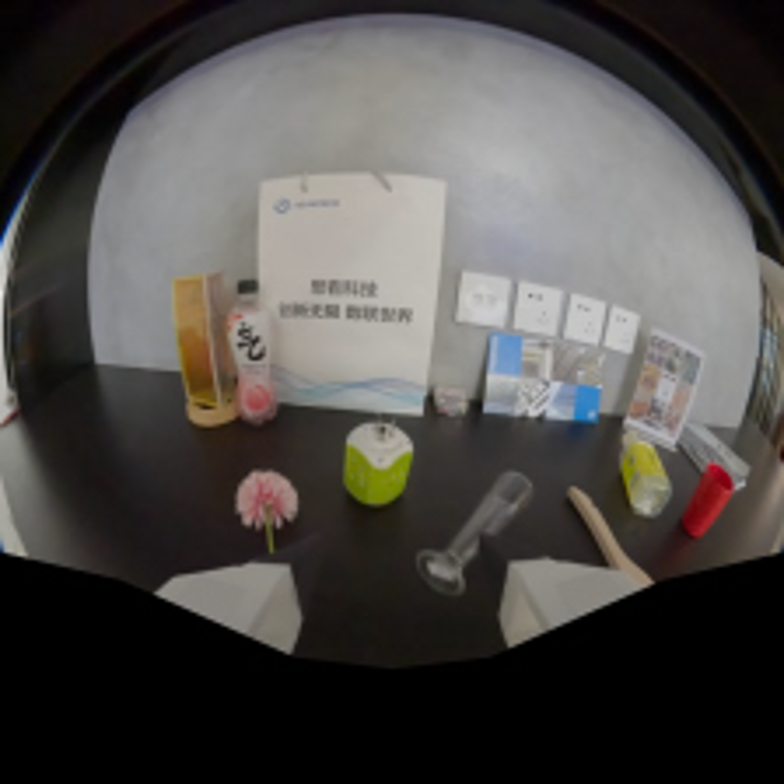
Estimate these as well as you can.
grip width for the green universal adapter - 64 millimetres
